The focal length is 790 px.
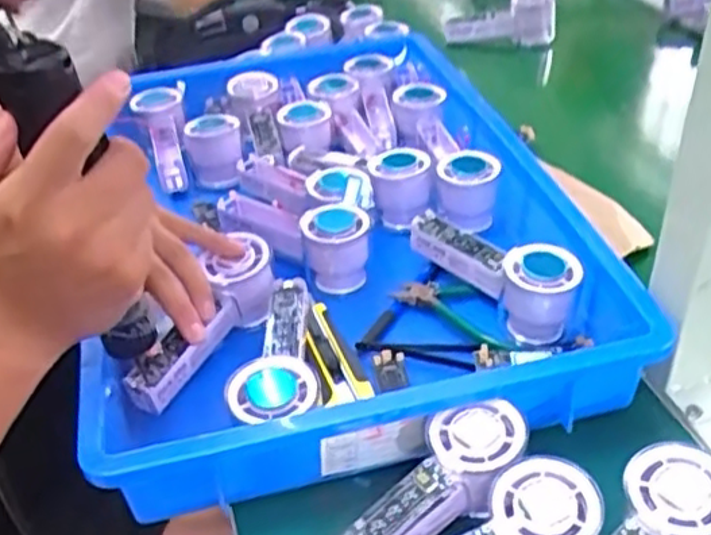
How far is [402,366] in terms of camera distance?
58.2 centimetres

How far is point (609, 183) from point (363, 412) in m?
1.689

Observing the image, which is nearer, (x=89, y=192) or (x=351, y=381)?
(x=89, y=192)

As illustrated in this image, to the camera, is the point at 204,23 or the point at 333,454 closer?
the point at 333,454

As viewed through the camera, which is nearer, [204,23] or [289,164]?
[289,164]

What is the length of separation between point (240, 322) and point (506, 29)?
712 millimetres

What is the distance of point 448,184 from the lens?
2.296ft

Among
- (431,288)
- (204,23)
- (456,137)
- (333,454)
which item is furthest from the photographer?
(204,23)

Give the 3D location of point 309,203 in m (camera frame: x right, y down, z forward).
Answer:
(-0.039, -0.055, 0.675)

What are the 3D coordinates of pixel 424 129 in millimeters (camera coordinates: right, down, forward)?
(70, -140, 798)

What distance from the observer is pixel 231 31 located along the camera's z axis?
3.548ft

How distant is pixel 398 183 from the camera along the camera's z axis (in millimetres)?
702

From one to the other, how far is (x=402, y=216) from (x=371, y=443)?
28.4 centimetres

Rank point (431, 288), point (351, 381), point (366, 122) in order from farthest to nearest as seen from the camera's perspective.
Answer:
point (366, 122) → point (431, 288) → point (351, 381)

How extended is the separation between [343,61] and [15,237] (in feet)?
1.950

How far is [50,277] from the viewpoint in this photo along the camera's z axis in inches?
15.73

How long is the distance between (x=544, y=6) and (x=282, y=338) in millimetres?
738

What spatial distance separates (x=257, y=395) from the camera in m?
0.492

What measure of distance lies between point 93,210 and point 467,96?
0.485 m

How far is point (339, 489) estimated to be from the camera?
504 mm

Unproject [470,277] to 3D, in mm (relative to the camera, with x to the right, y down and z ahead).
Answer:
(91, 8, 621)

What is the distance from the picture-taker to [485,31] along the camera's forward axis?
1.105m

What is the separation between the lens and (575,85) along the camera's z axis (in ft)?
5.846
